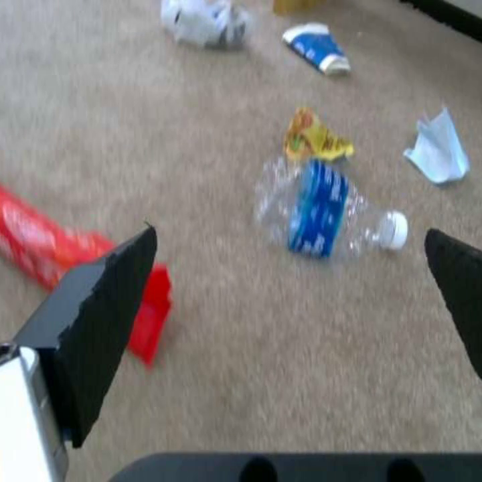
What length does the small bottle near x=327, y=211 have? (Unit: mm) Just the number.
162
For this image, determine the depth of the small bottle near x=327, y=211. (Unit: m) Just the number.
0.31
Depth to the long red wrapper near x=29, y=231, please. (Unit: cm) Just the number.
24
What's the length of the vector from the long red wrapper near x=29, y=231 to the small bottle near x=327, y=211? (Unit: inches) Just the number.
10
